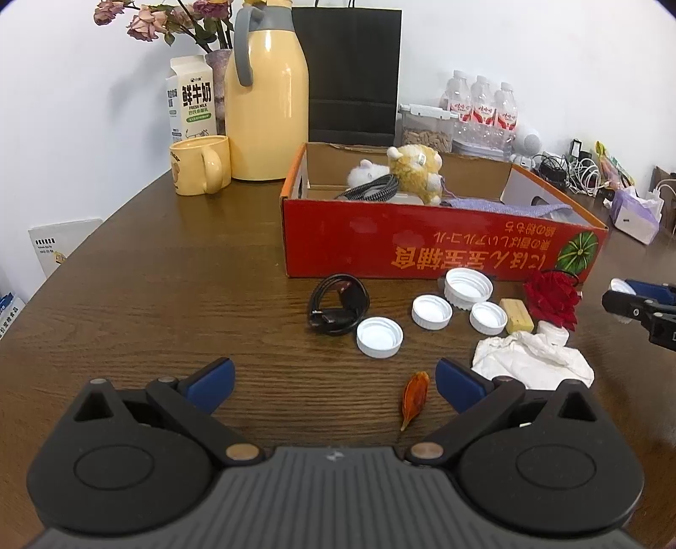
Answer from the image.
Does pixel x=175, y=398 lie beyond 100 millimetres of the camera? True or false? false
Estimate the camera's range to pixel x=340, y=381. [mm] 182
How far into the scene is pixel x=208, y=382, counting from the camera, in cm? 10.9
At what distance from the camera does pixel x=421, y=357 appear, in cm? 19.8
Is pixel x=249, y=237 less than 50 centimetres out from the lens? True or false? true
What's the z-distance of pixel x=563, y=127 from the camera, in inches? 24.6
